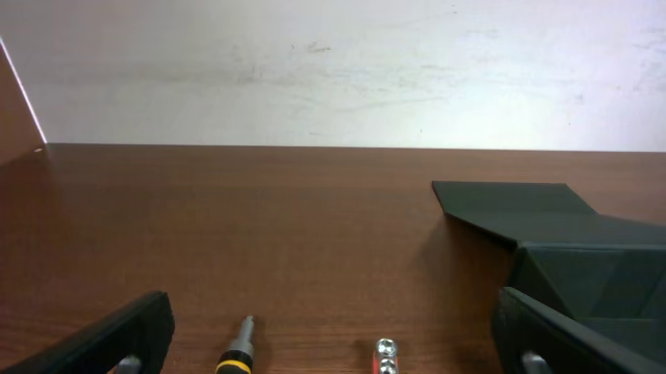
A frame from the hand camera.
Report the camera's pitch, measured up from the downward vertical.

60 degrees

